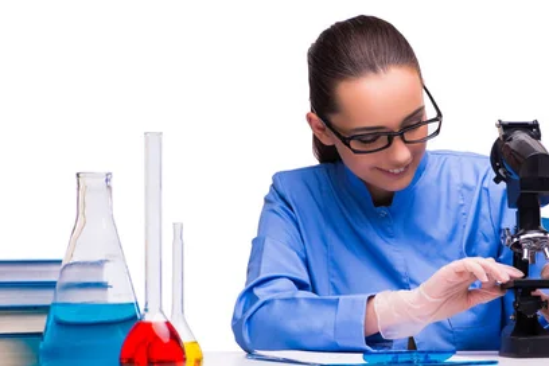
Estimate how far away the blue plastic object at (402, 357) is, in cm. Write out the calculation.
Opposite edges: (363, 358), (452, 356)
Physical span ≈ 10.9 cm
Span in pixels = √((452 - 363)² + (358 - 356)²) = 89 px
Focal length ≈ 2030 px
Depth = focal length × physical span / span in pixels = 2030 × 10.9 / 89 = 248.6 cm
